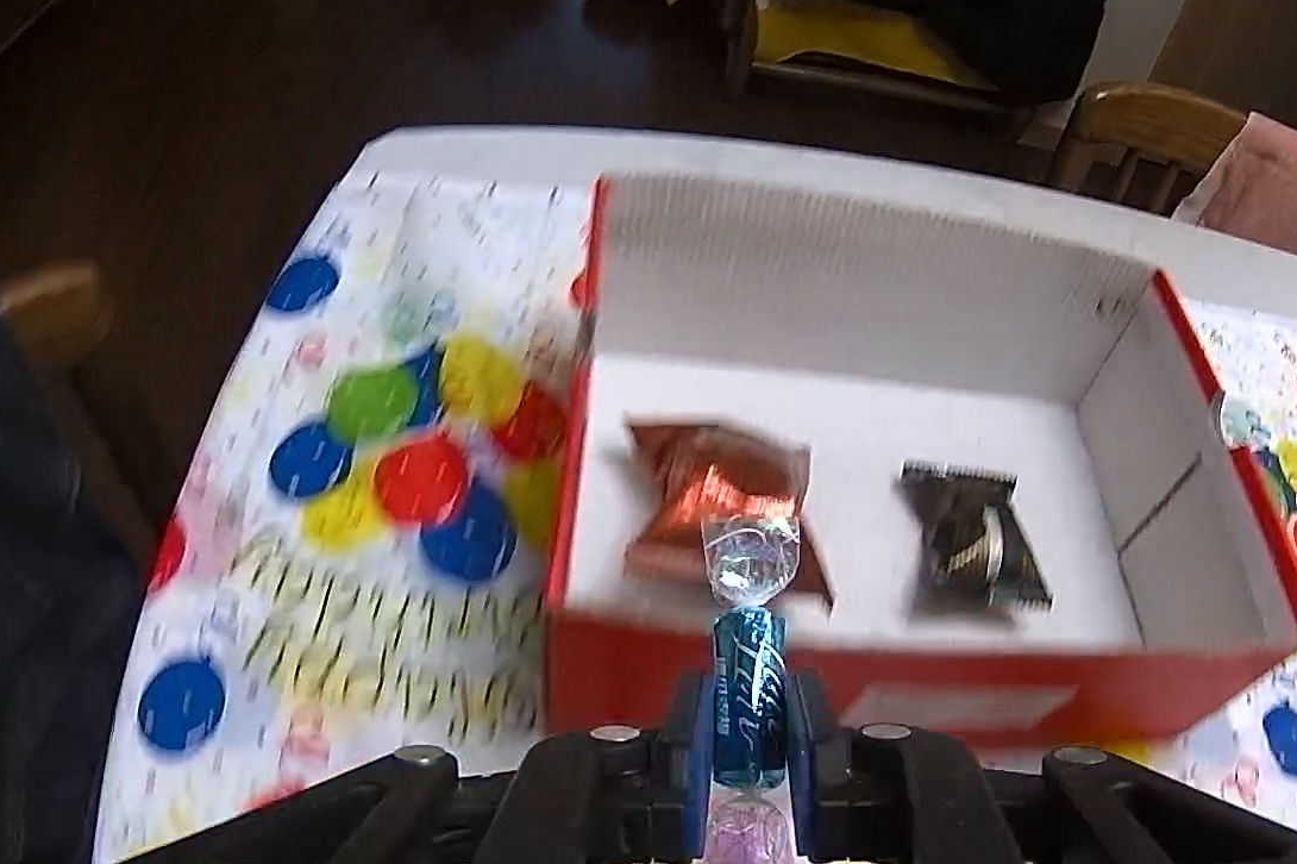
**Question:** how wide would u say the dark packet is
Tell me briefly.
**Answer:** Best guess: 1.8 inches.

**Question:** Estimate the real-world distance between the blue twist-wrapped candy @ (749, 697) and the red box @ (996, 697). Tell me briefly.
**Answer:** ~7.2 inches

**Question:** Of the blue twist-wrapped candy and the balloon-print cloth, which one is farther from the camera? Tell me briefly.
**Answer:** The balloon-print cloth, I'd say.

